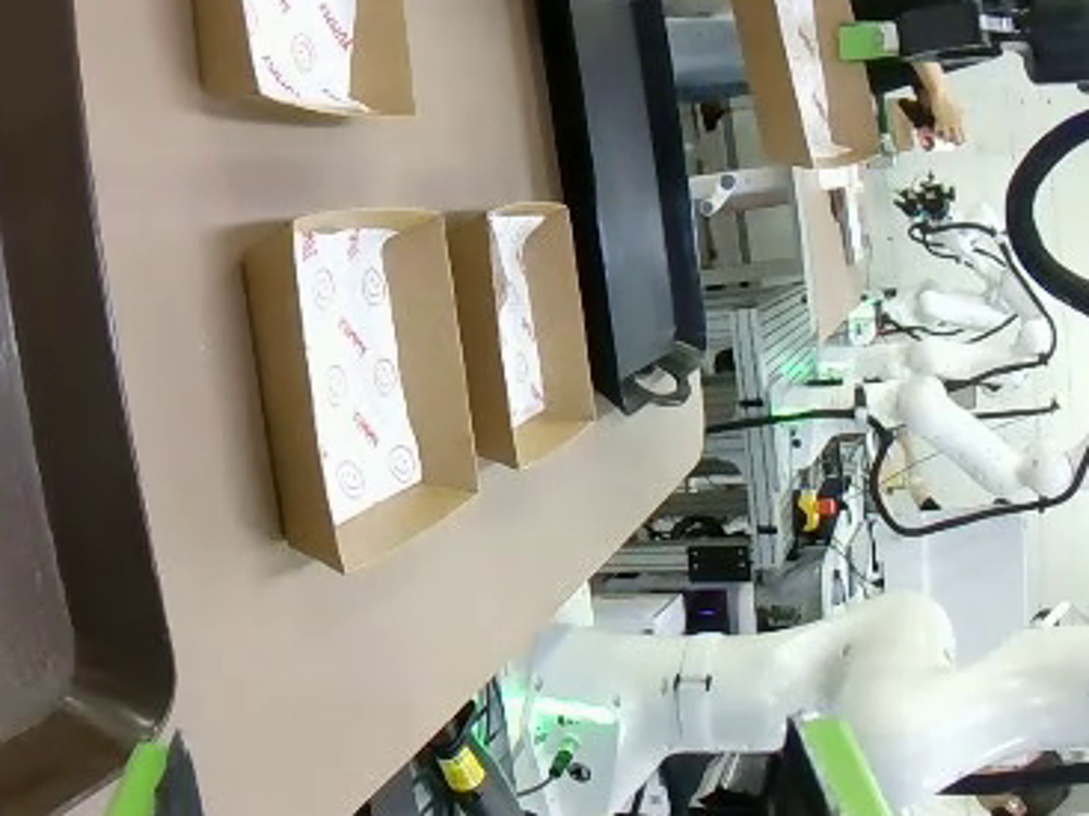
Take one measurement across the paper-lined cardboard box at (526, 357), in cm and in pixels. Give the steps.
Actual size ≈ 14.9 cm
Opposite edges: (506, 207), (540, 454)
Size in the image = √((540 - 506)² + (454 - 207)²) = 249 px
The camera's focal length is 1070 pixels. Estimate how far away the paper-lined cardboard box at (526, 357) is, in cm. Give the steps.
Distance from the camera = focal length × actual size / size in the image = 1070 × 14.9 / 249 = 64.0 cm
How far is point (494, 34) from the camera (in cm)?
66.3
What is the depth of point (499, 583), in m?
0.62
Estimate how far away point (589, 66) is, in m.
0.81
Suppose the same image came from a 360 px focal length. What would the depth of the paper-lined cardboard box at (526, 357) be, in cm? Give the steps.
Distance from the camera = focal length × actual size / size in the image = 360 × 14.9 / 249 = 21.5 cm
